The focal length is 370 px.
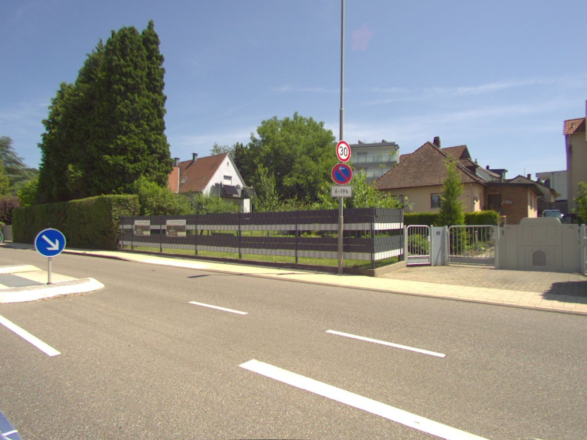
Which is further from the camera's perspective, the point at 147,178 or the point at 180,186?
the point at 180,186

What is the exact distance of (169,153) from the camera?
2337 cm

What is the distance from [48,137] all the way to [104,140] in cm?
816

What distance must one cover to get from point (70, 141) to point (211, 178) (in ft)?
52.6

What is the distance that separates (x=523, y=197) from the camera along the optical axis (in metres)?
30.3

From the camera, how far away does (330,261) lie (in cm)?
1231

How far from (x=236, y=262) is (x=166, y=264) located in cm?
280

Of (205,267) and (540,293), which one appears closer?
(540,293)

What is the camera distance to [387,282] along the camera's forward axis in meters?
9.01

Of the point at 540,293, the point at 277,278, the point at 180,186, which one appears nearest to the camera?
the point at 540,293

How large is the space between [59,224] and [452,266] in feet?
74.2

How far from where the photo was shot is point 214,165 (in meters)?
40.1

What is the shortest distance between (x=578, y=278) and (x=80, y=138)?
25.7 meters

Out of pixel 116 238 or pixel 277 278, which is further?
pixel 116 238

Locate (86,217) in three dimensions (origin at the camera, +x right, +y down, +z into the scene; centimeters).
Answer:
(-1161, -16, 1985)

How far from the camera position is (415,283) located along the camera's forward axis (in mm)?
8822

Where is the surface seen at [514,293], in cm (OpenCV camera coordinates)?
(438, 142, 757)

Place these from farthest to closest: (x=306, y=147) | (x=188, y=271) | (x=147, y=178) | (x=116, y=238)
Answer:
(x=306, y=147) > (x=147, y=178) > (x=116, y=238) > (x=188, y=271)

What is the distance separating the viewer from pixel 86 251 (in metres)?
19.8

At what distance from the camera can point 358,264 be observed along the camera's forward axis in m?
11.0

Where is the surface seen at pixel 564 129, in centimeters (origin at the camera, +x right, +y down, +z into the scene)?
(2924, -953, 4162)

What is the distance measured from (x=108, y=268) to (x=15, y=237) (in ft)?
73.9

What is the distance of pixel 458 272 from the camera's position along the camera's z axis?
10839 mm
